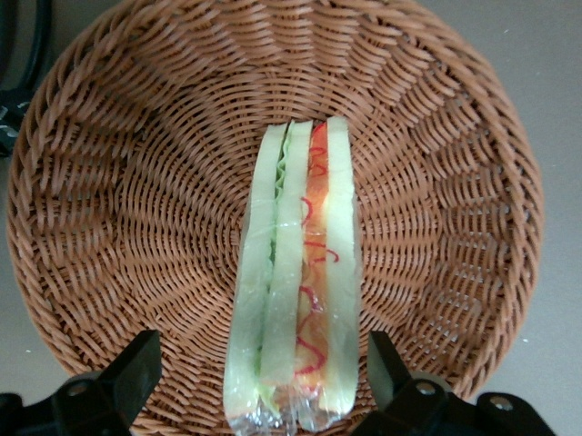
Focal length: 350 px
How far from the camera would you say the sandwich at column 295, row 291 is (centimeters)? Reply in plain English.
Around 14.7 cm.
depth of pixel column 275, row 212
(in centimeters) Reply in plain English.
16.9 cm, roughly.
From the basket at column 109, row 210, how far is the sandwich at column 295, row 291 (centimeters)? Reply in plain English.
15.5 cm
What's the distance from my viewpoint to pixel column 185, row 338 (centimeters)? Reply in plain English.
Approximately 25.4 cm.
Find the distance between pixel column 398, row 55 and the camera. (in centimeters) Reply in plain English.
That's 17.9 cm.
